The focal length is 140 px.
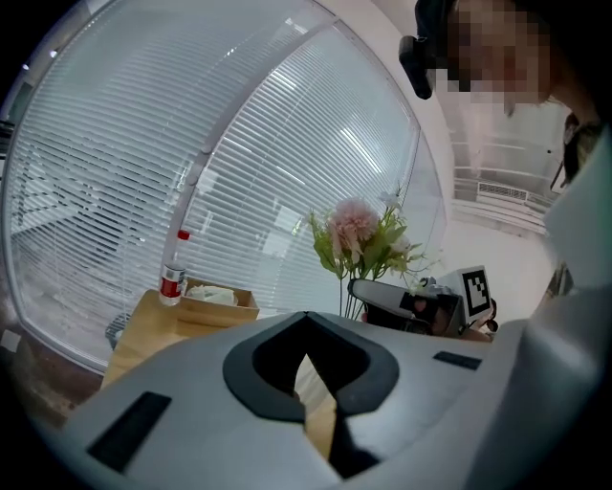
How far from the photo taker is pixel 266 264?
0.53 meters

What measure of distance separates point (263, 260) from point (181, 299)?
0.29 m

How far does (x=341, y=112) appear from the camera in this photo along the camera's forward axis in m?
0.52

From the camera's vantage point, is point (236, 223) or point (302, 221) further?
point (302, 221)

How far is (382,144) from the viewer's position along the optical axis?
27.28 inches

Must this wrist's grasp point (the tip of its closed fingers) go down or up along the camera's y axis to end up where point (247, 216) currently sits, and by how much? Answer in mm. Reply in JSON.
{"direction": "up", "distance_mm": 144}

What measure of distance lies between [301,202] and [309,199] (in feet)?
0.12

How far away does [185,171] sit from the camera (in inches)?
12.14

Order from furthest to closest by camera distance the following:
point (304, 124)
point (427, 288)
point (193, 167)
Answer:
point (304, 124)
point (193, 167)
point (427, 288)

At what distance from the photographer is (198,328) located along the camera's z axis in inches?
11.77

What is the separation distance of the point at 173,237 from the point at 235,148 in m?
0.33

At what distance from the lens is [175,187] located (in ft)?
1.01

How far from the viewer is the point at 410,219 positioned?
1.04 metres

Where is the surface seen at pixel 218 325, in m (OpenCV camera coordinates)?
(-0.250, 0.234, 0.343)

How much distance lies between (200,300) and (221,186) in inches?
13.12

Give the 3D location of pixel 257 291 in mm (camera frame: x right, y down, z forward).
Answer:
(-189, 186, 533)

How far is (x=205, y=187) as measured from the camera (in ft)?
1.20

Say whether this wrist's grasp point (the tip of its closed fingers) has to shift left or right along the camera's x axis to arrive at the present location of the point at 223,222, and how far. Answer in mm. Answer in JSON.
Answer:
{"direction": "left", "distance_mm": 271}

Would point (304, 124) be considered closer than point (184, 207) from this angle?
No

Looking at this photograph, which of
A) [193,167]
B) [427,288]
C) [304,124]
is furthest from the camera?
[304,124]

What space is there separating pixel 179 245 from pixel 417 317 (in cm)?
55.5

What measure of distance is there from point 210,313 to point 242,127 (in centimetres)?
56.7

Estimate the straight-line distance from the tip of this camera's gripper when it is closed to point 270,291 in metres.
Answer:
0.50

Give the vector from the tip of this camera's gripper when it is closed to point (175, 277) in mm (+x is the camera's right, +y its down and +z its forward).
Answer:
(-359, 36, 196)

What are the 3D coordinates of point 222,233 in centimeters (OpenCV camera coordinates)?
(-26.9, -3.2, 42.6)

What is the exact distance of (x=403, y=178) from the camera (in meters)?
0.87
